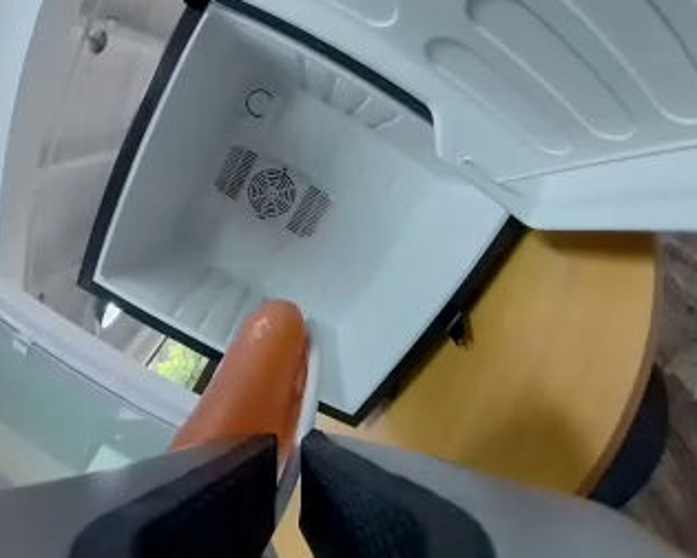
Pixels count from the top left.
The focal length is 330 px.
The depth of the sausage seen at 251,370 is 5.0 inches.
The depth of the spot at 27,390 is 42.5 inches.
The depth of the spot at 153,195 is 15.7 inches.
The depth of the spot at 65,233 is 109.6 inches.
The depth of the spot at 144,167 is 13.4 inches.
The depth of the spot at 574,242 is 13.5 inches.
